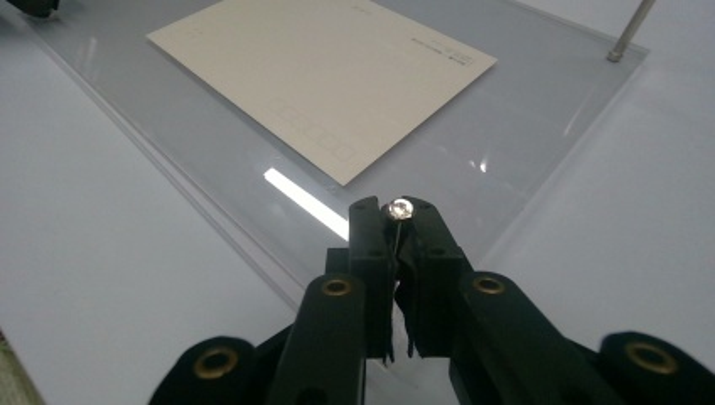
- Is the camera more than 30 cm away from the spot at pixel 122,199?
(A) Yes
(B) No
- B
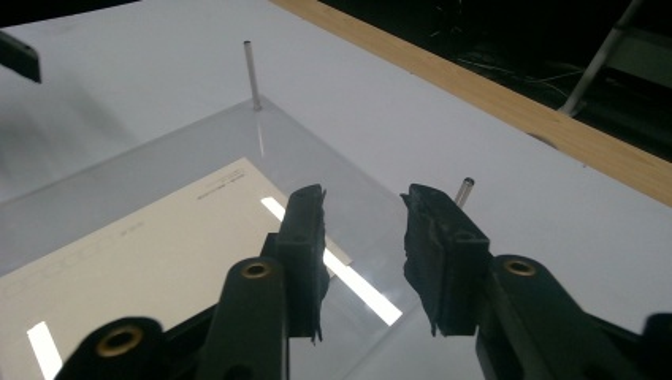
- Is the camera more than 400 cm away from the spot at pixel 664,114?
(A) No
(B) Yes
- A
